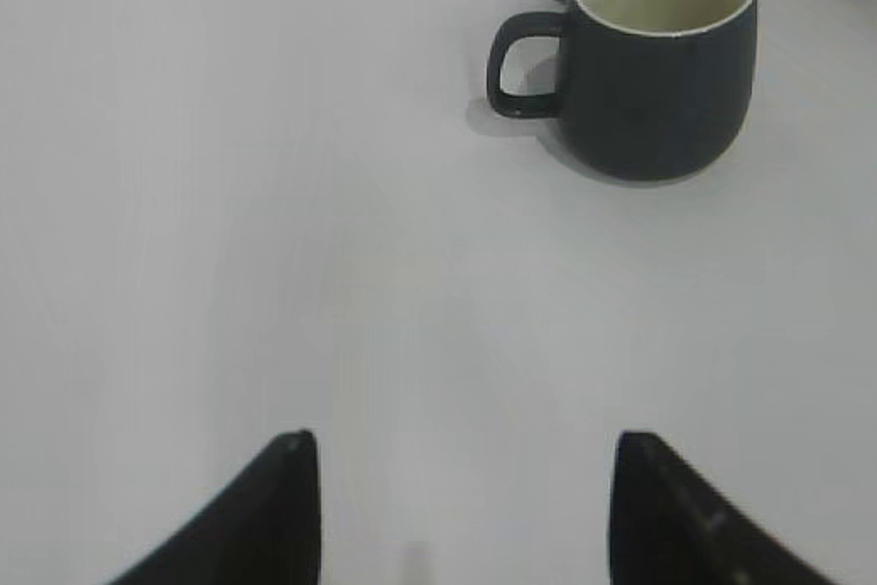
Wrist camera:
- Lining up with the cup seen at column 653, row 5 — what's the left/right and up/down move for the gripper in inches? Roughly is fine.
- right 4in; up 2in
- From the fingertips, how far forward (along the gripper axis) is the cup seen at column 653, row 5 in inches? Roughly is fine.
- 13in
